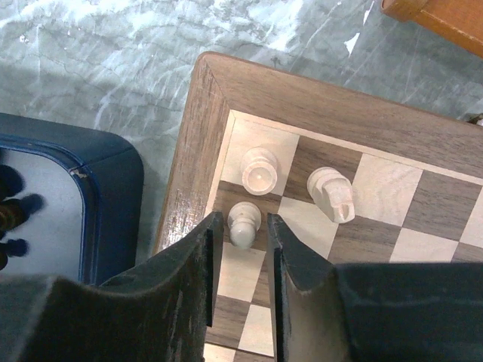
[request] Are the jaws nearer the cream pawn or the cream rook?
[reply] cream pawn
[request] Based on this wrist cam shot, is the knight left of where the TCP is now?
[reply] No.
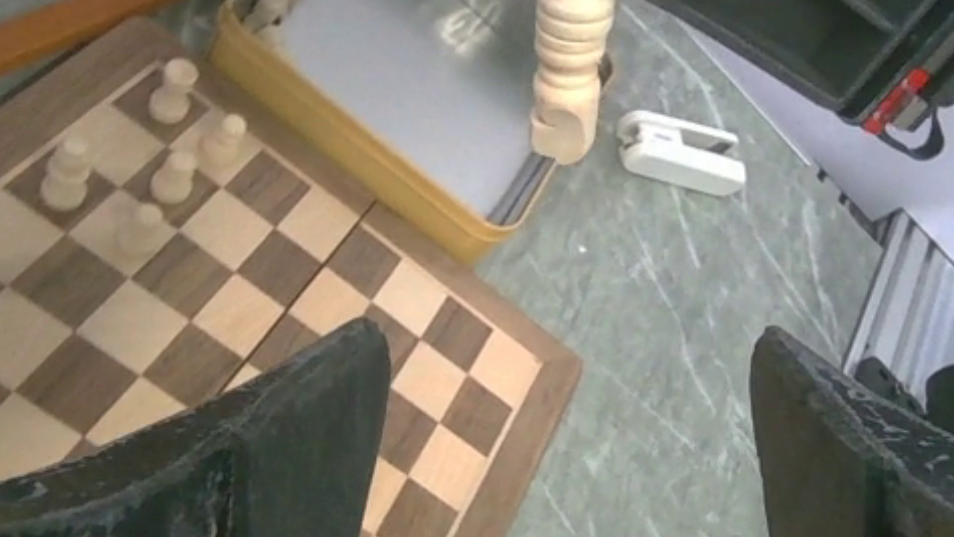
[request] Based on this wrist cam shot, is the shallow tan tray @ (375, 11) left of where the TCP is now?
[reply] Yes.
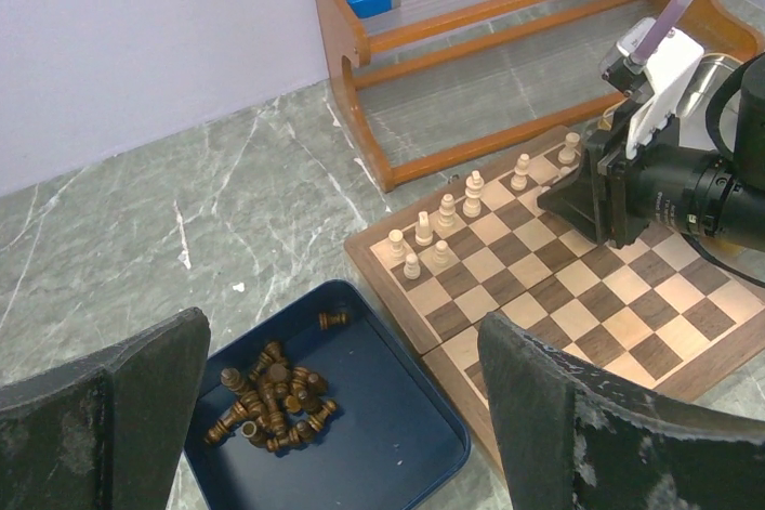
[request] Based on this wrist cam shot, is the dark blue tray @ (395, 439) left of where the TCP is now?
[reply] No.
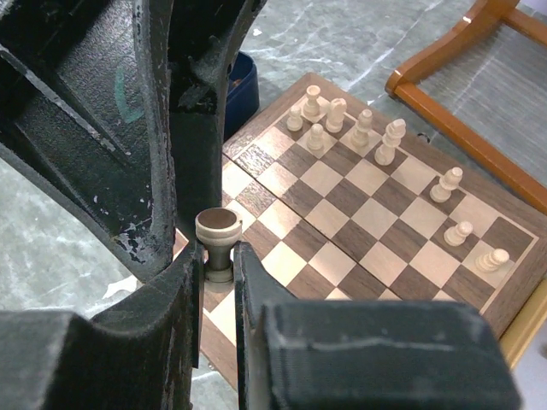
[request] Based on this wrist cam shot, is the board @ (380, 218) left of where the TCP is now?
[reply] No.
